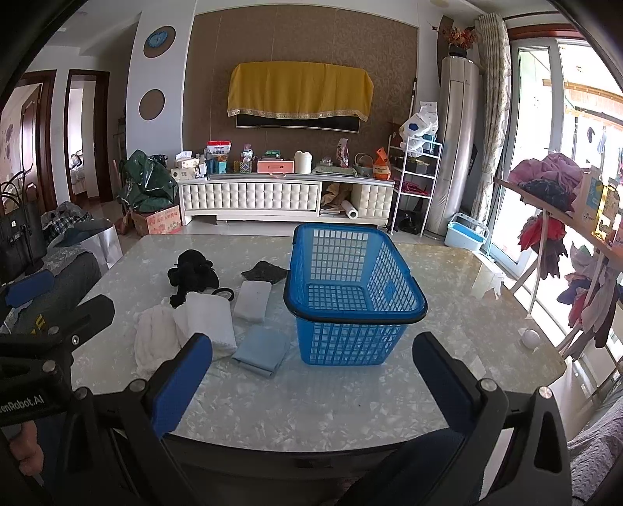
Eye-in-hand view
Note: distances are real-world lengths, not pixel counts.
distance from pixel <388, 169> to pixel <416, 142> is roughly 0.31 metres
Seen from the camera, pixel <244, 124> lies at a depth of 1.59 metres.
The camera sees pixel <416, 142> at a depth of 1.45 metres.
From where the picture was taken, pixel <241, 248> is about 0.61 metres away.
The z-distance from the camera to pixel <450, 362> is 0.08 metres.
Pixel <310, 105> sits 1.54 metres from the camera.
